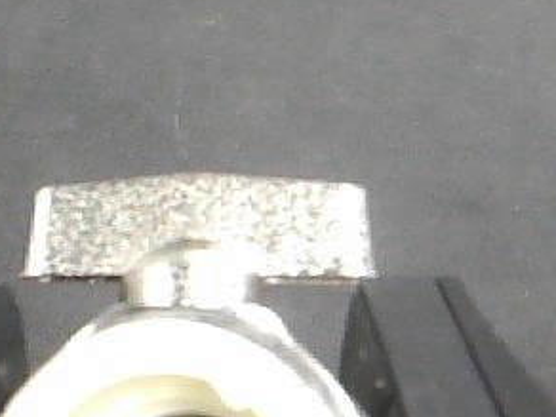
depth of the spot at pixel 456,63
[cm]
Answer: Somewhere near 54.9 centimetres.
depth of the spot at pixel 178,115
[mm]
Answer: I'd say 485 millimetres.
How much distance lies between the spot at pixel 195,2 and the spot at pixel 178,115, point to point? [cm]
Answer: Looks like 9.9 centimetres.
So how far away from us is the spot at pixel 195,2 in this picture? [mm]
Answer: Approximately 550 millimetres.
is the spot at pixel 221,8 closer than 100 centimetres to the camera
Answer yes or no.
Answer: yes
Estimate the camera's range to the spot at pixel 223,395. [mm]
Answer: Looks like 103 millimetres.
